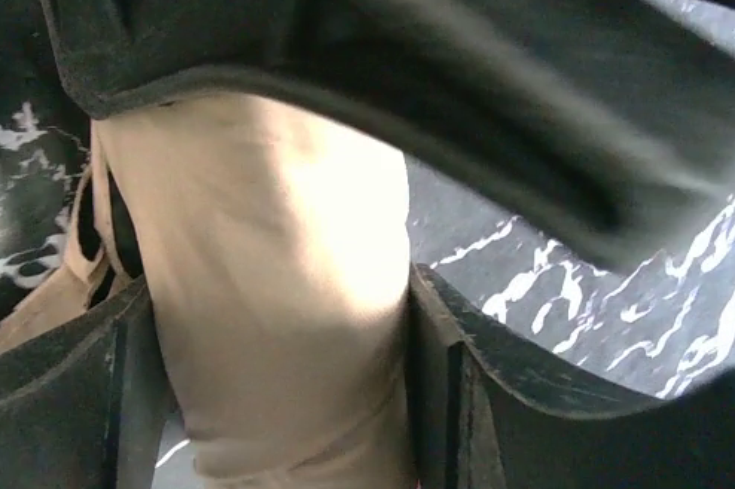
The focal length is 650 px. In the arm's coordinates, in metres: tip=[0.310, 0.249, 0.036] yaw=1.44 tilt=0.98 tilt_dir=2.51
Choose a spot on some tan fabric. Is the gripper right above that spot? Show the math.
Tan fabric: pixel (267, 193)
Spot straight below the gripper: (239, 263)
Offset right in the picture ≈ -0.026 m (measured parallel to the ground, though from here the point appears right of the landing spot)
Offset up in the picture ≈ 0.021 m
Picture right, in the arm's axes = (cos(yaw), sin(yaw)) = (cos(1.44), sin(1.44)) = (0.130, 0.991)
Picture up, in the arm's axes = (-sin(yaw), cos(yaw)) = (-0.991, 0.130)
Move = offset right * picture right + offset up * picture up = -0.026 * (0.130, 0.991) + 0.021 * (-0.991, 0.130) = (-0.024, -0.023) m
Target = tip + move = (0.310, 0.249) + (-0.024, -0.023) = (0.286, 0.226) m
Distance to move = sqrt((-0.024)^2 + (-0.023)^2) = 0.033 m
Lined up (within 0.02 m)? 0.033 >= 0.02, so no
